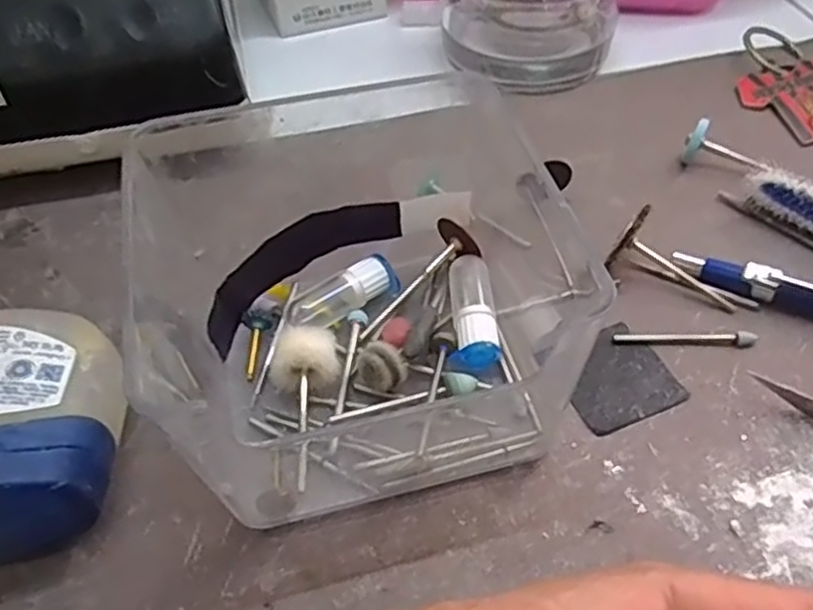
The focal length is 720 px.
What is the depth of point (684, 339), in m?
0.214
